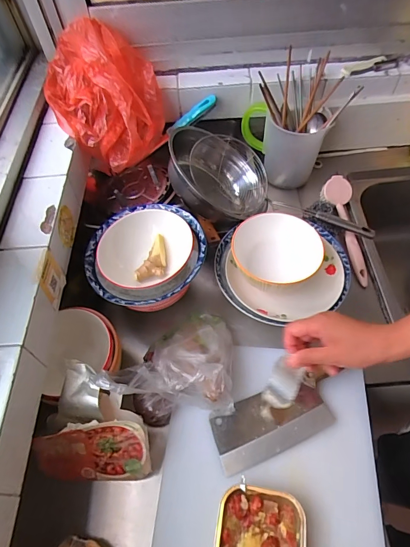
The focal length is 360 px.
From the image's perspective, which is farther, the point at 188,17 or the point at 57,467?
the point at 188,17

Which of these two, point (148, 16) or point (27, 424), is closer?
point (27, 424)

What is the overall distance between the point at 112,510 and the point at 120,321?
0.999 feet

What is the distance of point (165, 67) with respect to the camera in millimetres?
765

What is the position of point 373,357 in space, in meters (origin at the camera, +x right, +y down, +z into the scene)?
(0.189, 0.094, 0.402)

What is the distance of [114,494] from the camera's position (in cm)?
51.8

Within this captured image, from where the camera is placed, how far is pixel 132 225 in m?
0.624

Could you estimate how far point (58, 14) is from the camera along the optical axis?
702 mm

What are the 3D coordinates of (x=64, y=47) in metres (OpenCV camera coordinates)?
(-0.271, -0.436, 0.695)

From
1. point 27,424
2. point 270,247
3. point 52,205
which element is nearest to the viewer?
point 27,424

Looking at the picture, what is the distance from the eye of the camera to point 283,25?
0.721 m

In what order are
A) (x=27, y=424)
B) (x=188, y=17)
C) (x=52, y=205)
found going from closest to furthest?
(x=27, y=424), (x=52, y=205), (x=188, y=17)

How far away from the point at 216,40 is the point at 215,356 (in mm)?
630

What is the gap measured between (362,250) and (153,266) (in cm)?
41.6

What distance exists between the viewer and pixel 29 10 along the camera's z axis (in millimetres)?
689

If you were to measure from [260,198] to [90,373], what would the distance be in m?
0.446

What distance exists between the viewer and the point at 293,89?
0.749 metres

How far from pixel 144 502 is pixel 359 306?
480 millimetres

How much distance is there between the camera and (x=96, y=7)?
0.707m

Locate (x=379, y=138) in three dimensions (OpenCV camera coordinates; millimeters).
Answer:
(414, -321, 852)

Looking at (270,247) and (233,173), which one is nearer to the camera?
(270,247)

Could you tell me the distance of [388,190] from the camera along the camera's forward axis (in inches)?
34.37

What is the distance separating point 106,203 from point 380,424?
741mm
